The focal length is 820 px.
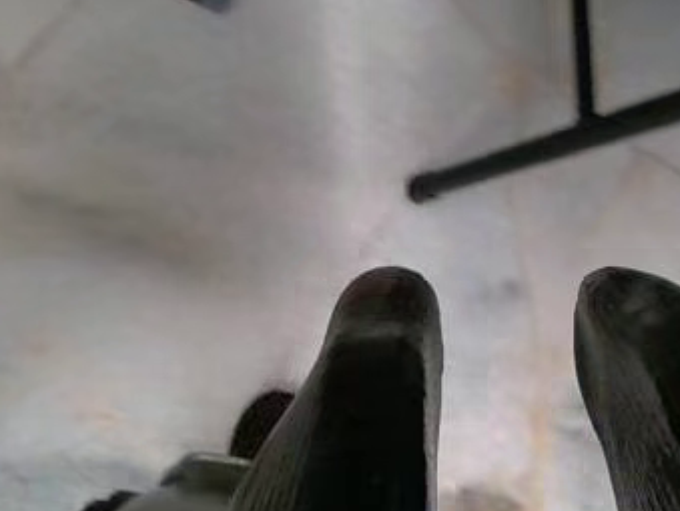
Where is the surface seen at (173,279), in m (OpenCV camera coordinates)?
(-0.130, 0.019, 0.665)

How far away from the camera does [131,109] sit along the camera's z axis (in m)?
0.679

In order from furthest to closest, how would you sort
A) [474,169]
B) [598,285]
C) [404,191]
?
[404,191], [474,169], [598,285]

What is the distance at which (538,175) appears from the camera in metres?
0.673

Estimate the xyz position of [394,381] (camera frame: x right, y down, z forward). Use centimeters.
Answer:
(0.5, 1.1, 7.0)

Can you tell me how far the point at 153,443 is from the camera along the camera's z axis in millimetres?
652

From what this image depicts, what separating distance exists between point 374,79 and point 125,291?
0.265m

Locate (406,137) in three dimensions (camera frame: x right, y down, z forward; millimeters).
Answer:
(56, -99, 677)

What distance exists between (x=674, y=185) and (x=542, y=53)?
162 millimetres

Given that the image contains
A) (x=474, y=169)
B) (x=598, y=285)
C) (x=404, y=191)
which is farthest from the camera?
(x=404, y=191)

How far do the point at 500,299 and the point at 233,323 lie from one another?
216 millimetres

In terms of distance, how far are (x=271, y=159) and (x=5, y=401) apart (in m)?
0.278

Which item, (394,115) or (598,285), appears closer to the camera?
(598,285)

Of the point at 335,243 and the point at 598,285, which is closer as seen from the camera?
the point at 598,285

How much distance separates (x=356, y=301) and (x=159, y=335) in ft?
1.940

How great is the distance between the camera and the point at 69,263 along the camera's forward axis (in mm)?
667

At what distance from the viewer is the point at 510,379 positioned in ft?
2.156

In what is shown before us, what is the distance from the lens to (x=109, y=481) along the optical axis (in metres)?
0.649

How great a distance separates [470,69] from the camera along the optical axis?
0.684 m

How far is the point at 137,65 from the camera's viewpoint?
0.683 meters

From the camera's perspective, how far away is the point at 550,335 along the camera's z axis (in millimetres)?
660

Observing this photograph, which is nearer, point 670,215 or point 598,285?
point 598,285

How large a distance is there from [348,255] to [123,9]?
0.276 metres
